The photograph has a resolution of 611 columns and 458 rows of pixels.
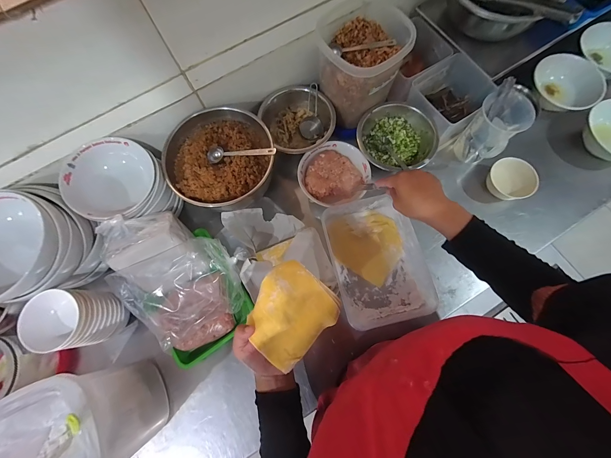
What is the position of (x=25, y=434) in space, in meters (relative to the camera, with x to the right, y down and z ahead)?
(-0.364, 0.268, 0.338)

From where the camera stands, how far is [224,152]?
51.7 cm

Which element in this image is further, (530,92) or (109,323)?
(530,92)

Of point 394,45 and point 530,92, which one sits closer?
point 394,45

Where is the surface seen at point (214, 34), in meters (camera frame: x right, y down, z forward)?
(-0.172, -0.364, 0.489)

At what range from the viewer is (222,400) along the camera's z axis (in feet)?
1.611

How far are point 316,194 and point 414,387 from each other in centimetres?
41.4

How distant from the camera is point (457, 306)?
0.515 m

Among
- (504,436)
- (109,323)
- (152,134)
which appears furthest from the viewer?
(152,134)

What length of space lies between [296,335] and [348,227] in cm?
25.6

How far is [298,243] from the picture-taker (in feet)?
1.752

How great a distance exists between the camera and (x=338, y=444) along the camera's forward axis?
21.3 centimetres

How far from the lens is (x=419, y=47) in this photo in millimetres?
630

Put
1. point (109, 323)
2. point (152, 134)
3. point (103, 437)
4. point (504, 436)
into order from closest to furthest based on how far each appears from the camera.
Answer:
1. point (504, 436)
2. point (103, 437)
3. point (109, 323)
4. point (152, 134)

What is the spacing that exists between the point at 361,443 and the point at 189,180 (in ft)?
1.553

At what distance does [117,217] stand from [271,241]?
0.907ft

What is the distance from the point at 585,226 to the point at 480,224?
1.515 metres

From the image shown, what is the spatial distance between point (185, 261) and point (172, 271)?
3.2 cm

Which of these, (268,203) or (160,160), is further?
(268,203)

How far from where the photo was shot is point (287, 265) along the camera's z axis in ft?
1.296

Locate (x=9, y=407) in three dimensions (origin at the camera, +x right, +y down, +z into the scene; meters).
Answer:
(-0.371, 0.223, 0.325)

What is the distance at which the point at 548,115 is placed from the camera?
577 mm

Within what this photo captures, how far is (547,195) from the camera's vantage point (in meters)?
0.558
